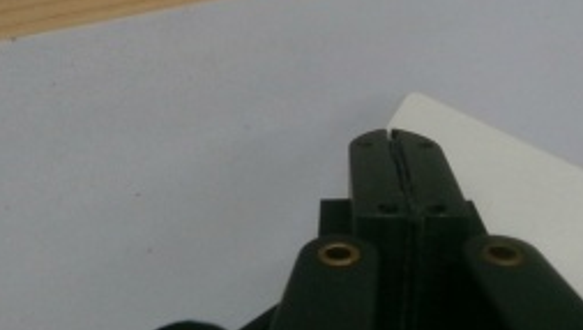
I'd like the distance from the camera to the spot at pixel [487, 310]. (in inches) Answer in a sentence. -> The range from the camera to the spot at pixel [487, 310] is 2.5 in.
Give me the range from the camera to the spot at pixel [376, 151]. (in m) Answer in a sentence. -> Looking through the camera, the spot at pixel [376, 151] is about 0.102 m away.
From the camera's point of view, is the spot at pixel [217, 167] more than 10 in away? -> no
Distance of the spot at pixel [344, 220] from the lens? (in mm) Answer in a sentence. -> In this image, the depth of the spot at pixel [344, 220] is roughly 90 mm.
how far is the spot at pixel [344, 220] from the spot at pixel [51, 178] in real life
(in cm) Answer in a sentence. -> The estimated distance from the spot at pixel [344, 220] to the spot at pixel [51, 178] is 9.9 cm.
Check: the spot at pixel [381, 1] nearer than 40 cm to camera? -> yes
